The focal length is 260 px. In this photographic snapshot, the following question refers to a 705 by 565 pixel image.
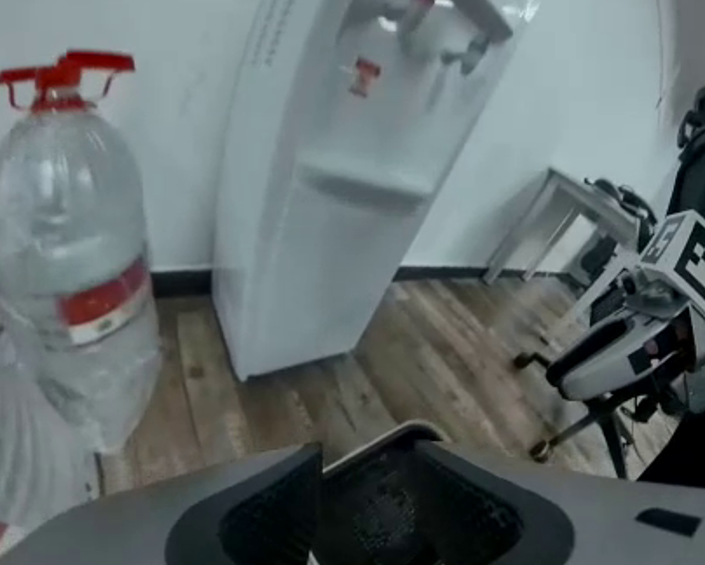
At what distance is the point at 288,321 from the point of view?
0.434 meters

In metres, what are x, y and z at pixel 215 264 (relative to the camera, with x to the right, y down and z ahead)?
(-0.294, -0.043, 0.539)

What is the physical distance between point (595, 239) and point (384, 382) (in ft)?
9.081

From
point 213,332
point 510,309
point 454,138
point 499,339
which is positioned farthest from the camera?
point 510,309

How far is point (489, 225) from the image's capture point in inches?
45.00

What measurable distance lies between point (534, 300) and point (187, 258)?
6.158ft

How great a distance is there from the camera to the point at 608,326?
0.192m

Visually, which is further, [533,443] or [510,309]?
[510,309]

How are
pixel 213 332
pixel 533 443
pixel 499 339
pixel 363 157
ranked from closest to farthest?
pixel 363 157
pixel 213 332
pixel 533 443
pixel 499 339

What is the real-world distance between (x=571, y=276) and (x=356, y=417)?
294.4 centimetres

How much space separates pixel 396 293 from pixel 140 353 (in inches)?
31.04

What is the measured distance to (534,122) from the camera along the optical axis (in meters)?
0.832

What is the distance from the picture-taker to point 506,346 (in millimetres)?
993

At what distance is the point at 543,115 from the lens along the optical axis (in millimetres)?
828

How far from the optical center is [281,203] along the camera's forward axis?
0.998 feet

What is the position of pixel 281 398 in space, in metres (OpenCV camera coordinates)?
(-0.146, 0.232, 0.494)

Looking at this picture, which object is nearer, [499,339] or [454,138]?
[454,138]

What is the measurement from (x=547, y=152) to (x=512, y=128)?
0.370 metres

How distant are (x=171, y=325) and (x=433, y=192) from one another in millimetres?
584

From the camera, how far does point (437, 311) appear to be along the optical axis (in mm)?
980

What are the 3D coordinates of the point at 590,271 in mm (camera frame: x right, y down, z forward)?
(2378, -174, 2067)

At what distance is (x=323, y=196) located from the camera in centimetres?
32.6
